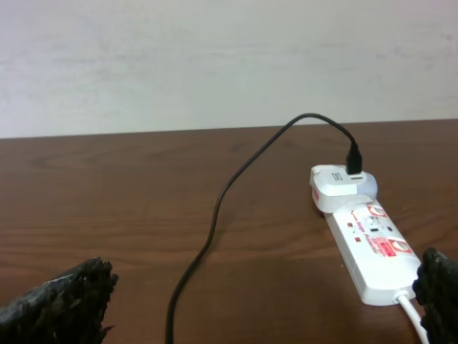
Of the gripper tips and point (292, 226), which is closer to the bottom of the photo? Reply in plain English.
The gripper tips are closer to the bottom edge than point (292, 226).
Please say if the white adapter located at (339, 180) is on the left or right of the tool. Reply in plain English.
For alignment with the white adapter located at (339, 180), the direction of travel is right.
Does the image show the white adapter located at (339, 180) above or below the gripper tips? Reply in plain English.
The white adapter located at (339, 180) appears above the gripper tips in the image.
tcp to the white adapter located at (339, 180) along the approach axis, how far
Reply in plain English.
The along-axis distance from the fingertips to the white adapter located at (339, 180) works out to 0.251 metres.
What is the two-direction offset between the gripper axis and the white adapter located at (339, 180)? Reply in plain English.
Aligning the claw with the white adapter located at (339, 180) in the gripper's frame takes 0.095 metres right and 0.088 metres down.
